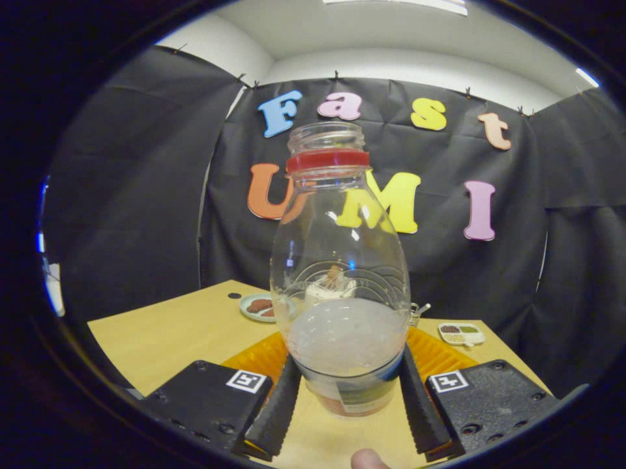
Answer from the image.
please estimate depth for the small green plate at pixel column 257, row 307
69.2 cm
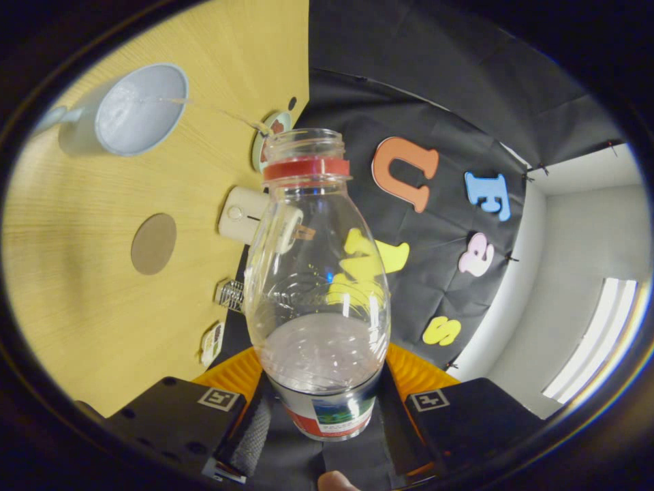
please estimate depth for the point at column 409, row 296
95.3 cm
